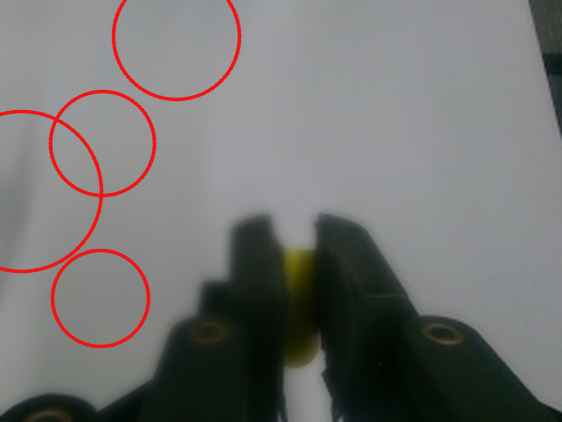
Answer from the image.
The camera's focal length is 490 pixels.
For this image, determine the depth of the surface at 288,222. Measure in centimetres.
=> 17 cm
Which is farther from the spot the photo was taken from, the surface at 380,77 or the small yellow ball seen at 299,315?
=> the surface at 380,77
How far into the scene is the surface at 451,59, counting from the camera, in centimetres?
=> 19 cm
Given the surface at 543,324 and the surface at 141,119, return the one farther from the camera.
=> the surface at 141,119
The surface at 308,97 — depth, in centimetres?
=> 19 cm
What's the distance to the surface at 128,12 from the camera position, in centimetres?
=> 20 cm
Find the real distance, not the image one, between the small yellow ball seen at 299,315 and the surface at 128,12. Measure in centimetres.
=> 17 cm
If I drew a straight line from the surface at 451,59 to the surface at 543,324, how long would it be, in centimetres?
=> 10 cm
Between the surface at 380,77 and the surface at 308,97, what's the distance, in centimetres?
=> 3 cm
